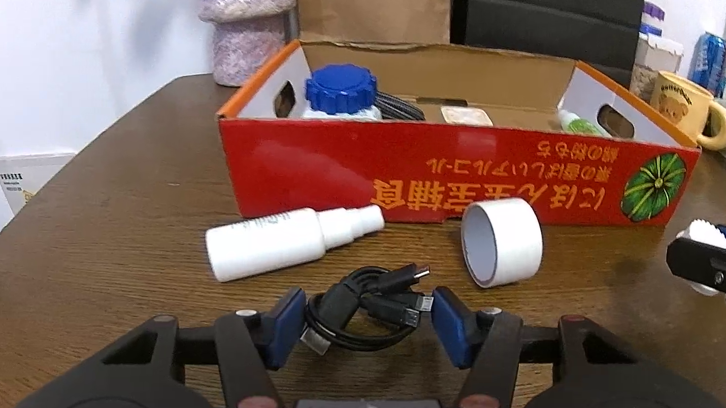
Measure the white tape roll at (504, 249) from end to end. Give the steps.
Real size ≈ 4.2 cm
Opposite edges: (494, 200), (509, 283)
Apparent size = √((509 − 494)² + (283 − 200)²) = 84 px
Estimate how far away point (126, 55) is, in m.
0.55
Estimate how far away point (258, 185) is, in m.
0.22
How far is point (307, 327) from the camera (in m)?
0.14
